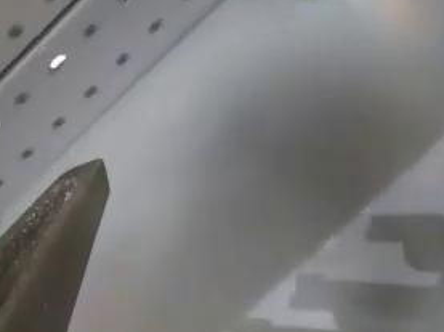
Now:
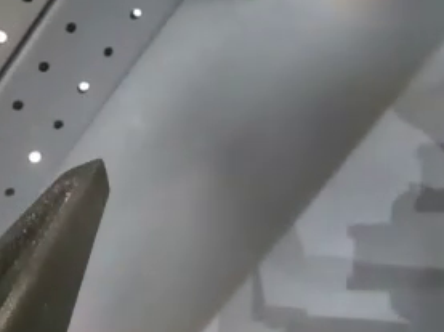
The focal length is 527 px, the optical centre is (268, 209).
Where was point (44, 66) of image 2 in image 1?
[88, 33]
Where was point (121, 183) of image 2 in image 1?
[150, 163]
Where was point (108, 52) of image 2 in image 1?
[153, 27]
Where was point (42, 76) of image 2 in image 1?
[84, 42]
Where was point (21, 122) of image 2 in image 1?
[53, 85]
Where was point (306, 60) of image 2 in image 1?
[365, 70]
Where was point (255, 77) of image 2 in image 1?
[308, 79]
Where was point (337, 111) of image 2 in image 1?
[393, 126]
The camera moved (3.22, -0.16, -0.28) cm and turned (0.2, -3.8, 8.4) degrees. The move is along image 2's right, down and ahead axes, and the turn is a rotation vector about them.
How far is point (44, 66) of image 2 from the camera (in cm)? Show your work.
In image 1: (88, 33)
Lens distortion: small
With the camera's turn undone = (88, 33) rotated by (-0.2, 3.8, -8.4) degrees = (103, 64)
Parallax in x = 103 - 44 = 59 px
Pixels from centre = 103 - 268 = -165 px
Depth = (focal length * move right - pixels from centre * move ahead) / parallax = (527 * 3.22 - (-165) * (-0.28)) / 59 = (1696.94 - 46.2) / 59 = 1650.74 / 59 = 28.0 cm
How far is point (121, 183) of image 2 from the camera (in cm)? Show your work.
In image 1: (150, 163)
Lens distortion: small
With the camera's turn undone = (150, 163) rotated by (-0.2, 3.8, -8.4) degrees = (181, 180)
Parallax in x = 181 - 121 = 60 px
Pixels from centre = 181 - 268 = -87 px
Depth = (focal length * move right - pixels from centre * move ahead) / parallax = (527 * 3.22 - (-87) * (-0.28)) / 60 = (1696.94 - 24.36) / 60 = 1672.58 / 60 = 27.9 cm
